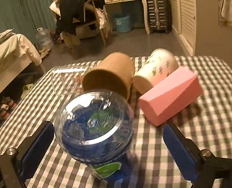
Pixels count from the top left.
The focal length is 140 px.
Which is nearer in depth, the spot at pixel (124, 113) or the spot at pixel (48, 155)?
the spot at pixel (124, 113)
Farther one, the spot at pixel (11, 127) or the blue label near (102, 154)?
the spot at pixel (11, 127)
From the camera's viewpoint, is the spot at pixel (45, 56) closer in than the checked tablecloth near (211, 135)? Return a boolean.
false
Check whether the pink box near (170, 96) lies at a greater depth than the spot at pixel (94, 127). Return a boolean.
true
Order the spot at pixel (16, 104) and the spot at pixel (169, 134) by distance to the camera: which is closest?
the spot at pixel (169, 134)
